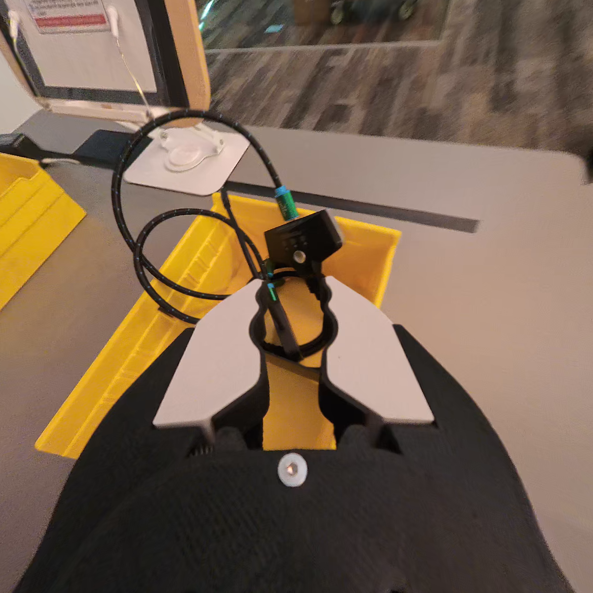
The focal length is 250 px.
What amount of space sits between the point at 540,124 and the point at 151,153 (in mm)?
1951

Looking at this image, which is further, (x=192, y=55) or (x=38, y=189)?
(x=38, y=189)

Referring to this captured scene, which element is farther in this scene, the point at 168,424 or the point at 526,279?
the point at 526,279

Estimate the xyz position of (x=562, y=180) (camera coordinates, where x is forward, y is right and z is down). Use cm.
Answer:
(35.1, 37.6, -16.3)

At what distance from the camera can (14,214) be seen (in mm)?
370

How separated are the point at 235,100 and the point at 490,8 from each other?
216.6 cm

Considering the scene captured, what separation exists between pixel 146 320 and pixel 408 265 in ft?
1.04

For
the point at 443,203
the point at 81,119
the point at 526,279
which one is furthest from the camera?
the point at 81,119

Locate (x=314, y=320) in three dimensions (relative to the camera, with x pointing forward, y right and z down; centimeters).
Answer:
(31.2, 2.2, 3.0)

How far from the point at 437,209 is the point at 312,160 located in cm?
22.7

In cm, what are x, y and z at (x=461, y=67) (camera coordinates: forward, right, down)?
(170.4, 113.3, -157.1)

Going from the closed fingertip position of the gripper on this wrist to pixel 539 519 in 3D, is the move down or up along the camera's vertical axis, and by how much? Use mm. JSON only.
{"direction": "down", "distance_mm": 194}

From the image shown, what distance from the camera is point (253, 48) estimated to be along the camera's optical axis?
2.35 meters

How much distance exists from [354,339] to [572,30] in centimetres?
306.3

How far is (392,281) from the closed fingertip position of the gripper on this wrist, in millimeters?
216

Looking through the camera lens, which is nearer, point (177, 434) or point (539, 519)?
point (177, 434)

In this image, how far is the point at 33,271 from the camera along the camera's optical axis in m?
0.41

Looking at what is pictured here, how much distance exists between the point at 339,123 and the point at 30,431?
196.7cm

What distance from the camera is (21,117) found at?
7.059 ft

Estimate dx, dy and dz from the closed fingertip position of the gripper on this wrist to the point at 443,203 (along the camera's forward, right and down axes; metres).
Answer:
(0.218, 0.215, -0.130)

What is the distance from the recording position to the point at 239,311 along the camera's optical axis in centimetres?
10.3

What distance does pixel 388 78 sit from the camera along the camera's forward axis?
1.78 m

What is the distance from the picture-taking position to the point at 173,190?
17.93 inches

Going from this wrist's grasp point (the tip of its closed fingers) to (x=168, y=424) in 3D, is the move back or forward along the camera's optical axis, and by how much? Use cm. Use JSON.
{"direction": "back", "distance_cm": 8.3}

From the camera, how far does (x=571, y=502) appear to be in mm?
211

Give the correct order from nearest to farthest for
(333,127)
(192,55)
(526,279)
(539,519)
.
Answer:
(539,519) < (192,55) < (526,279) < (333,127)

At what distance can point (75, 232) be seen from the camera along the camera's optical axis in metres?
0.45
